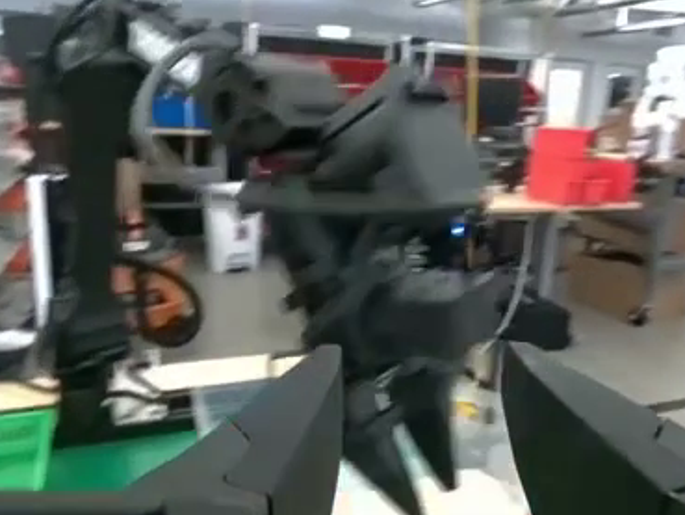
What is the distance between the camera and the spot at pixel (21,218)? The depth is 270.6 centimetres.
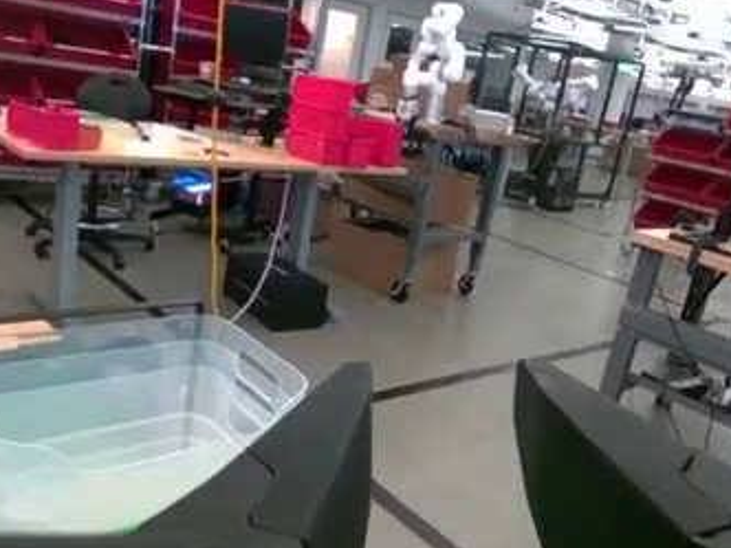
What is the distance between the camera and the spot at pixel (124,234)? The depth is 356.5 centimetres.
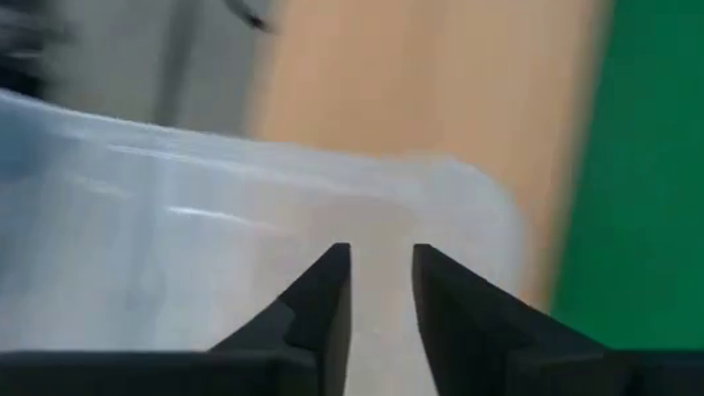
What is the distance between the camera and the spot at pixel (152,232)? The depth is 28.8 centimetres.
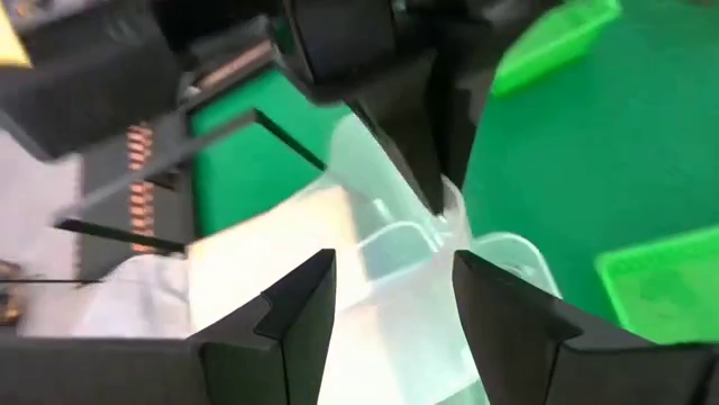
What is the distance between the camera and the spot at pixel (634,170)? The depth is 29.6 centimetres.
